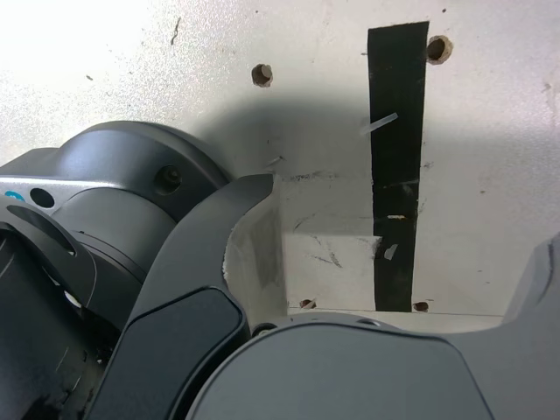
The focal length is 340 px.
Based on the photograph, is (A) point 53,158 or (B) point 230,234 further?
(A) point 53,158

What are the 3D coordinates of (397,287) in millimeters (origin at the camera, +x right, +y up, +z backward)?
(67, -43, -191)

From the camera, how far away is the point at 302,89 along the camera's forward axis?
138 millimetres

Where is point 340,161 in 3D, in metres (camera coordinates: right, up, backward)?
(0.028, 0.022, -0.153)

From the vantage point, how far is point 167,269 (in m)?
0.08

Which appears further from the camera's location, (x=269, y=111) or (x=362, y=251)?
(x=362, y=251)

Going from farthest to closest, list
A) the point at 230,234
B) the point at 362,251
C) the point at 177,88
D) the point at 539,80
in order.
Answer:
the point at 362,251
the point at 177,88
the point at 539,80
the point at 230,234

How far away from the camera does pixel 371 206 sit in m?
0.16

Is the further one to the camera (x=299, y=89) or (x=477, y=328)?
(x=477, y=328)

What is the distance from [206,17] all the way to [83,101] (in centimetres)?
7.5

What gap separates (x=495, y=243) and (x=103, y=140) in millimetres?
191

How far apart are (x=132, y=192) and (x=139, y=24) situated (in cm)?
7.1

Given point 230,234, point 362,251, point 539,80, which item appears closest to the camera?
point 230,234

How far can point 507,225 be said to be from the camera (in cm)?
15.6

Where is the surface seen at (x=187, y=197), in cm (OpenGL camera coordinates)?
(-4.2, 0.6, -16.1)

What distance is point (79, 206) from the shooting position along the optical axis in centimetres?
14.9

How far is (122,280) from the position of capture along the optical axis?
0.13 m

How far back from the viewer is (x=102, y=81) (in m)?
0.15

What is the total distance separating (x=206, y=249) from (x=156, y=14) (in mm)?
103

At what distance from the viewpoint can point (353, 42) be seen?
0.409 ft

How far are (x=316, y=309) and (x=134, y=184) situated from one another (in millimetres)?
131

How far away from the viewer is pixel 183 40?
13.5 cm

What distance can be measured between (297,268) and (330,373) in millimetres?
144
